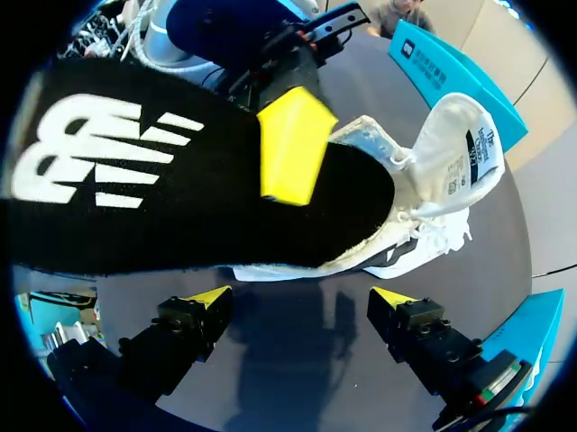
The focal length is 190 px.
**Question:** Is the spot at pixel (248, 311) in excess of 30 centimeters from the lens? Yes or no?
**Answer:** No.

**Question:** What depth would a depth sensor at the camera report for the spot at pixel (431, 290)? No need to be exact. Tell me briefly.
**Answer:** 19 centimeters from the camera.

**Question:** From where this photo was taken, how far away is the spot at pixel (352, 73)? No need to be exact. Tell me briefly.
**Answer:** About 30 centimeters from the camera.

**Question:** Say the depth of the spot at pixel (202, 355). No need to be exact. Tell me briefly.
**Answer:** Depth: 6 centimeters.

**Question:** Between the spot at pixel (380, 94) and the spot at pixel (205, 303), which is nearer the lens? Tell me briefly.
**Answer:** The spot at pixel (205, 303) is nearer the lens.

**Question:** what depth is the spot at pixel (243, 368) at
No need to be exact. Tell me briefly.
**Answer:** It's about 16 centimeters away.

